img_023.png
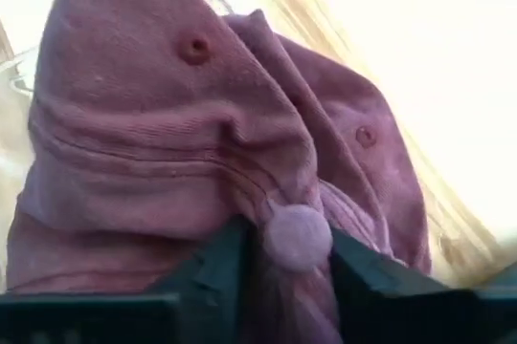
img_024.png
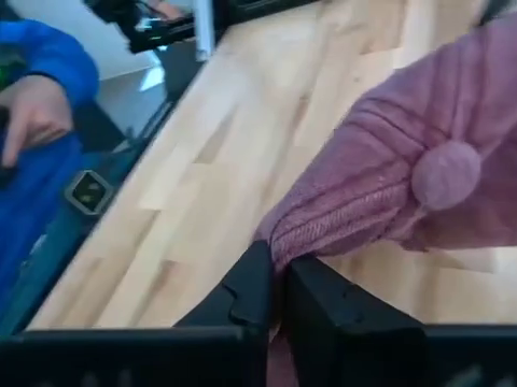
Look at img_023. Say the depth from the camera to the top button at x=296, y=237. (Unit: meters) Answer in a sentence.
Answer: The image puts the top button at x=296, y=237 at a depth of 0.076m.
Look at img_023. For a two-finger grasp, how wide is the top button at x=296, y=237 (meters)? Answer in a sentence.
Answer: The span of the top button at x=296, y=237 from edge to edge is 0.018m.
